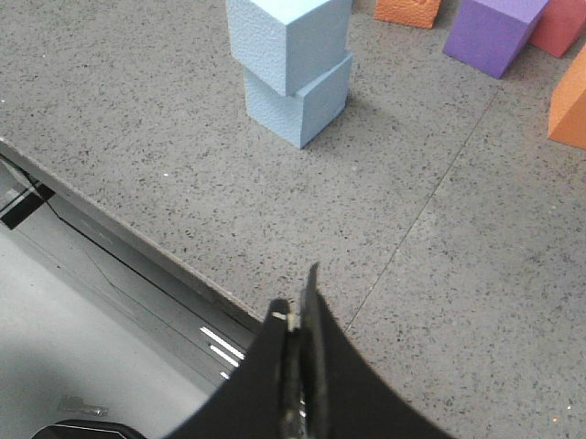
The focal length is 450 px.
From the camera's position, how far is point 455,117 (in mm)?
393

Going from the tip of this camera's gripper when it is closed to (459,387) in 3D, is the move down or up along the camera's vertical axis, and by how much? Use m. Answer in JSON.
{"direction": "down", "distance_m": 0.076}

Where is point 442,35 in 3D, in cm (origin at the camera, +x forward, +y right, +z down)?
(45.1, 15.1, -17.2)

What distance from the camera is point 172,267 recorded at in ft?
1.058

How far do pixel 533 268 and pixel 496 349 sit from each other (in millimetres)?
69

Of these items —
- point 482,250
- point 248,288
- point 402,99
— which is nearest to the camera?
point 248,288

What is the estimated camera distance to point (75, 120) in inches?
14.73

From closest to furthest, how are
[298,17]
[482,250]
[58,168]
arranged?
[298,17]
[482,250]
[58,168]

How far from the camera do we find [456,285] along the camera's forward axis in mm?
309

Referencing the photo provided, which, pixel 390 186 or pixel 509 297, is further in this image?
pixel 390 186

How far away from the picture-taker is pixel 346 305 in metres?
0.298

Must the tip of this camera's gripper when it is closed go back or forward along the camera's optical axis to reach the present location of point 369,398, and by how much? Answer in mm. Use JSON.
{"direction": "back", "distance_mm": 46}

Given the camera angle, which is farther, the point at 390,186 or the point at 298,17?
the point at 390,186

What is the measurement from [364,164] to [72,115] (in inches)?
9.60

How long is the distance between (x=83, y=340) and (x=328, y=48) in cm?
107.4

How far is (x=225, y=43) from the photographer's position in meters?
0.432

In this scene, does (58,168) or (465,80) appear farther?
(465,80)

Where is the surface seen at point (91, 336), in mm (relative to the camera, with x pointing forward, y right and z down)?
(1137, -497, 318)

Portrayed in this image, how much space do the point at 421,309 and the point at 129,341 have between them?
99.8 centimetres

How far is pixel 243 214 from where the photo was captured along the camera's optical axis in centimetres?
33.2

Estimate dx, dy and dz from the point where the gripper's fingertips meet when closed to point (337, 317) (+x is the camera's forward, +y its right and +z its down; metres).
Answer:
(0.177, 0.028, 0.039)

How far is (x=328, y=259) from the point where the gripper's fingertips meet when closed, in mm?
200

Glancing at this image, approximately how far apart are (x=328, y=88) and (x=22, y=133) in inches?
9.70

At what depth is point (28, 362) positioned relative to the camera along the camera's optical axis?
3.609ft

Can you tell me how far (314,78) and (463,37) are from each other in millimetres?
176

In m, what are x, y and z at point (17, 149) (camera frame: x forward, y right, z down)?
(0.356, -0.213, -0.047)

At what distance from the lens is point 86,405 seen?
1052 millimetres
